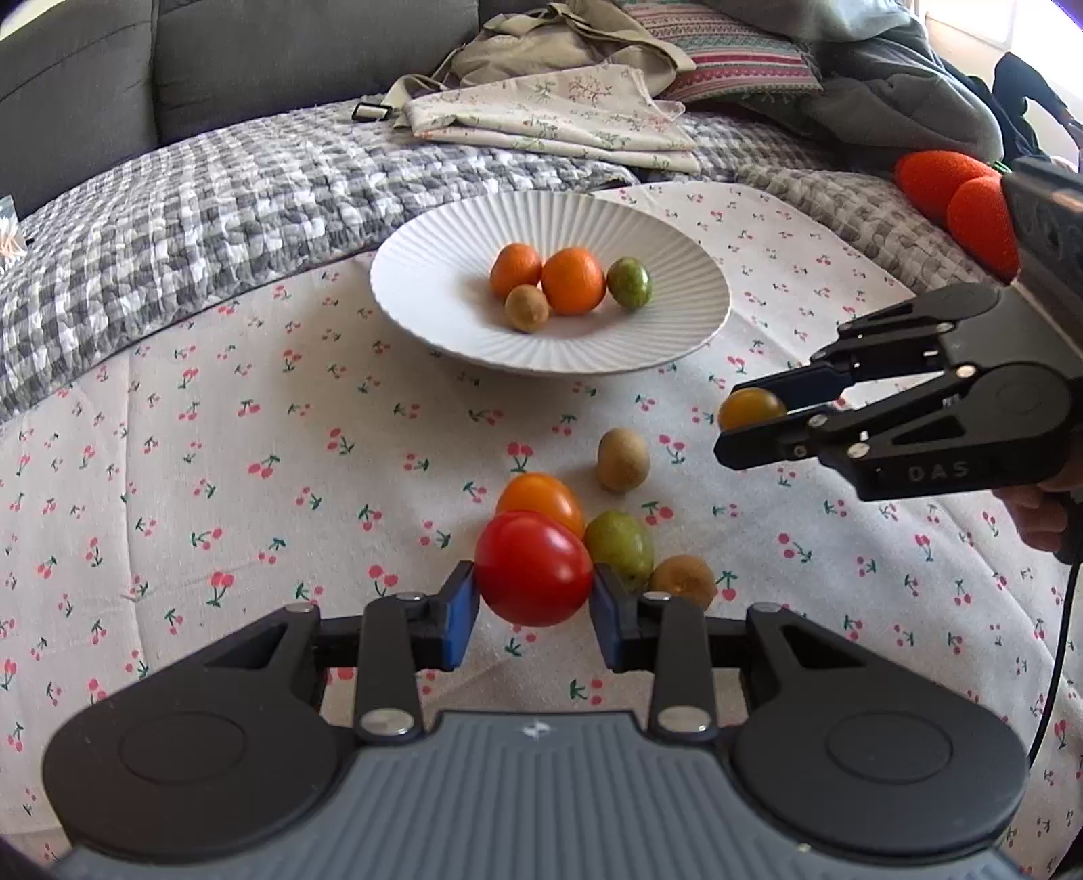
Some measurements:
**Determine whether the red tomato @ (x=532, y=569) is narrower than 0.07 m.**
yes

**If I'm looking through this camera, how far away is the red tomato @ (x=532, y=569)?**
about 0.128 m

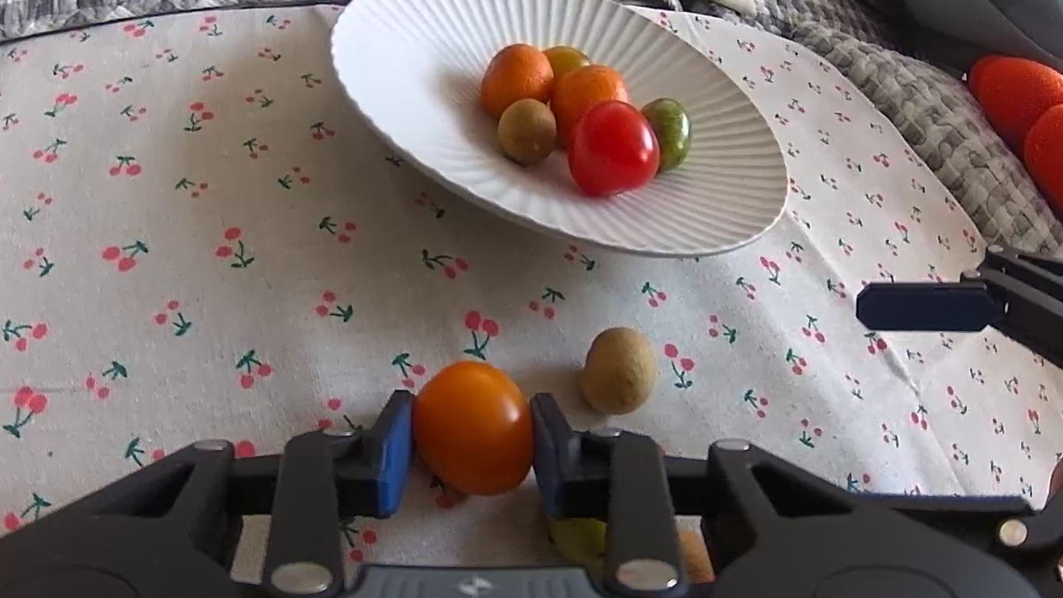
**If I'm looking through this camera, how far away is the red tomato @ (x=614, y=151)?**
about 0.219 m

